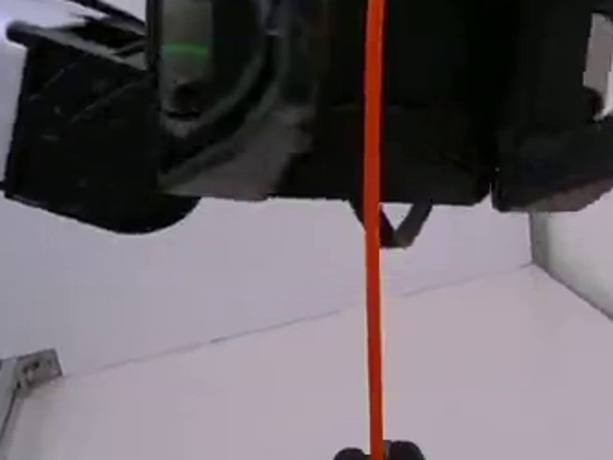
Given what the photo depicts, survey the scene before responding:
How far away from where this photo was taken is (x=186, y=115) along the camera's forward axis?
13.7 cm

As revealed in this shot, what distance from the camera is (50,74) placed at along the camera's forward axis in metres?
0.232

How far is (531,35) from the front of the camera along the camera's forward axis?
14.5cm

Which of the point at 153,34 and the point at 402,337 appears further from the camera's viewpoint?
the point at 402,337

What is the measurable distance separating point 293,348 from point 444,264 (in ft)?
0.756

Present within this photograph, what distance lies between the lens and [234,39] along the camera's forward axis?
0.436 feet

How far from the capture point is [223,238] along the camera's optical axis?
2.813 feet

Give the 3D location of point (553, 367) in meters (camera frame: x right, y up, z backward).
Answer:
(0.256, -0.142, -0.729)

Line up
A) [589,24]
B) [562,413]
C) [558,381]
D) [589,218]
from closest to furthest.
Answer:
[589,24] → [562,413] → [558,381] → [589,218]

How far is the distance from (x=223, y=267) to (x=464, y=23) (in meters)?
0.729

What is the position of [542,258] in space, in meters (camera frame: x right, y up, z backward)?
(0.321, -0.039, -0.960)

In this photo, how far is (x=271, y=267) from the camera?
879 millimetres

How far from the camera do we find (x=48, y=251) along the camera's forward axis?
2.706ft

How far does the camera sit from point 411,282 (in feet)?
3.038

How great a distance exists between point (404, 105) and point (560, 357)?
654mm

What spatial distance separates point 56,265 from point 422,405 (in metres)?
0.432

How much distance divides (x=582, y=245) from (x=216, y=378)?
46.8cm

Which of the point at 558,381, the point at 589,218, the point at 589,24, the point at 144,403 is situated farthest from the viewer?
the point at 589,218

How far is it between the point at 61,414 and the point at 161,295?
16.6 centimetres

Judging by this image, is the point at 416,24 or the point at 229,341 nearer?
the point at 416,24

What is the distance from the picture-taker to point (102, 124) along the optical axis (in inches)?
9.19

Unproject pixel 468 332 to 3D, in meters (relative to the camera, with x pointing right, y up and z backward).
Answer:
(0.187, -0.117, -0.820)

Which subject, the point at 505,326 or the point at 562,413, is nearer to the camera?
the point at 562,413
